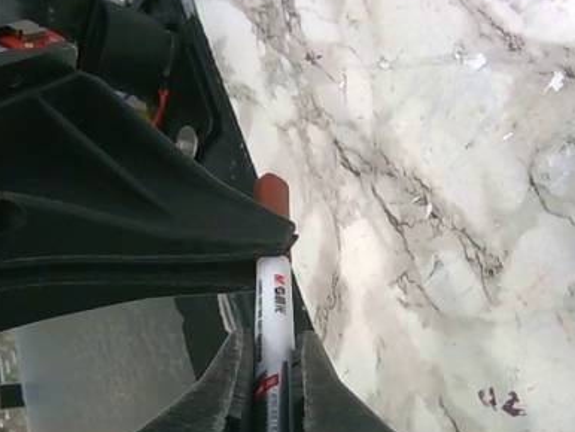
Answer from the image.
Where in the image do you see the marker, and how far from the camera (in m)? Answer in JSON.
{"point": [271, 304], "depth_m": 0.152}
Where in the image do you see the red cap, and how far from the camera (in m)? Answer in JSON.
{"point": [271, 188], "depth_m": 0.198}
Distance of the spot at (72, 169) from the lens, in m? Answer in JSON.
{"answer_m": 0.159}
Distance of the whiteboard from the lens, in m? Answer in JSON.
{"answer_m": null}
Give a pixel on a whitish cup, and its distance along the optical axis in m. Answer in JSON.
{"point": null, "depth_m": null}
